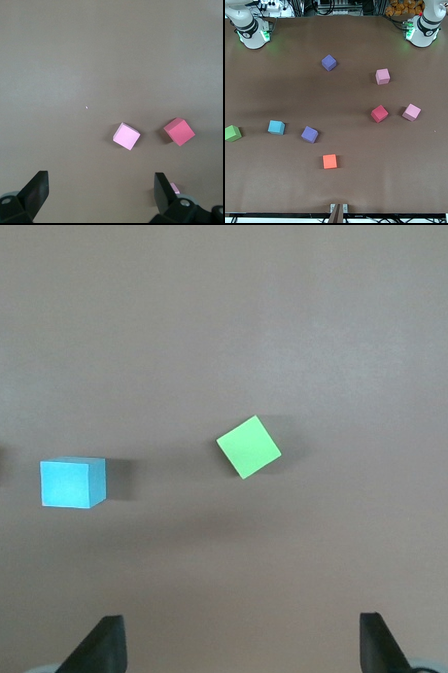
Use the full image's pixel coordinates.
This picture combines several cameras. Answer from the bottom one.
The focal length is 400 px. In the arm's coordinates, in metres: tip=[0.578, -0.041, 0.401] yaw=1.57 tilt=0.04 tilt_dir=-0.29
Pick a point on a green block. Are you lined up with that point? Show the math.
Green block: at (248, 446)
Spot straight below the gripper: (262, 472)
Offset right in the image ~ -0.015 m
Offset up in the image ~ 0.042 m
Image right, in the arm's axes = (cos(yaw), sin(yaw)) = (cos(1.57), sin(1.57)) = (0.001, 1.000)
Image up, in the arm's axes = (-sin(yaw), cos(yaw)) = (-1.000, 0.001)
Move = offset right * image right + offset up * image up = -0.015 * (0.001, 1.000) + 0.042 * (-1.000, 0.001) = (-0.042, -0.015) m
New position = tip + move = (0.578, -0.041) + (-0.042, -0.015) = (0.536, -0.056) m
Length of the move = sqrt((-0.042)**2 + (-0.015)**2) = 0.045 m
Lined up (within 0.02 m)? 0.045 >= 0.02, so no
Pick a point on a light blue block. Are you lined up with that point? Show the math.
Light blue block: at (72, 482)
Spot straight below the gripper: (262, 472)
Offset right in the image ~ -0.240 m
Offset up in the image ~ -0.001 m
Image right, in the arm's axes = (cos(yaw), sin(yaw)) = (cos(1.57), sin(1.57)) = (0.001, 1.000)
Image up, in the arm's axes = (-sin(yaw), cos(yaw)) = (-1.000, 0.001)
Move = offset right * image right + offset up * image up = -0.240 * (0.001, 1.000) + (-0.001) * (-1.000, 0.001) = (0.001, -0.240) m
New position = tip + move = (0.578, -0.041) + (0.001, -0.240) = (0.579, -0.281) m
Length of the move = sqrt(0.001**2 + (-0.240)**2) = 0.240 m
Lined up (within 0.02 m)? 0.240 >= 0.02, so no
